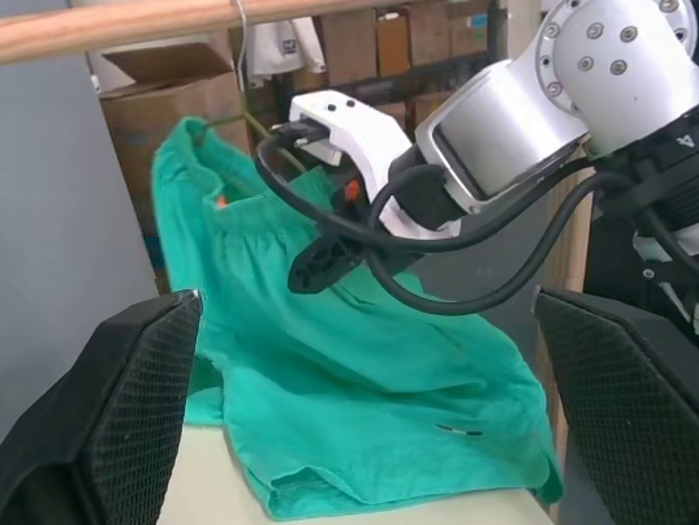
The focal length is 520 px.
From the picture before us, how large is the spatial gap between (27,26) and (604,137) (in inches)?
13.16

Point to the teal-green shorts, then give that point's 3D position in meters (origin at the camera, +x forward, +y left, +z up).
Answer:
[356, 377], at (0.394, -0.005, -0.088)

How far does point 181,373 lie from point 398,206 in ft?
0.59

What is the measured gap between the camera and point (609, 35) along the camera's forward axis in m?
0.20

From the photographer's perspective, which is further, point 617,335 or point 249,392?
point 249,392

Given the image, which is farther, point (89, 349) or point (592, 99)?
point (592, 99)

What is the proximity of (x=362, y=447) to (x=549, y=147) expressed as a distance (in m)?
0.23

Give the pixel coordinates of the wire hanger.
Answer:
(241, 59)

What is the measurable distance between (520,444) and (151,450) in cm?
32.2

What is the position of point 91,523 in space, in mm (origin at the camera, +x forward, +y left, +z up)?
(60, 31, -32)

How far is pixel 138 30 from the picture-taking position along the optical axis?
0.32 metres

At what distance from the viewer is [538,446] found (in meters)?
0.34

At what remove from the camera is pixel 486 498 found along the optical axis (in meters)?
0.32

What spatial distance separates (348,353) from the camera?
1.277 ft

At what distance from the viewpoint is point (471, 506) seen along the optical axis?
1.047 feet

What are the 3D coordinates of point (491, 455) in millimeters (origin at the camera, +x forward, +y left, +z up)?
(344, -94, -128)

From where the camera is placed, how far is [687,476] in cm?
6.5

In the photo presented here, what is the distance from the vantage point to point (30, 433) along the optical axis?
59 millimetres

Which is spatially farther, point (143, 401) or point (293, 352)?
point (293, 352)
